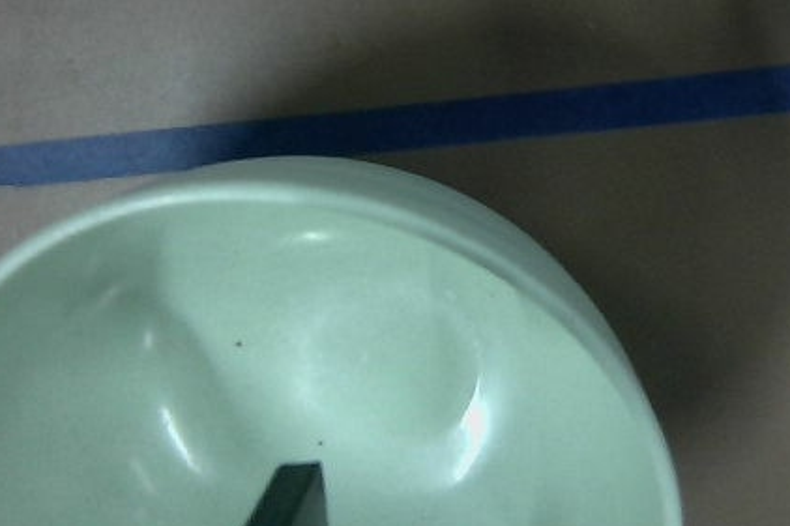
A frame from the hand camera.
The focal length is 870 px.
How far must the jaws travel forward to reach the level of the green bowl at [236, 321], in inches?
Looks like 1.5 in.
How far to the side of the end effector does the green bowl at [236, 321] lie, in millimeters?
Close to 76 mm left.
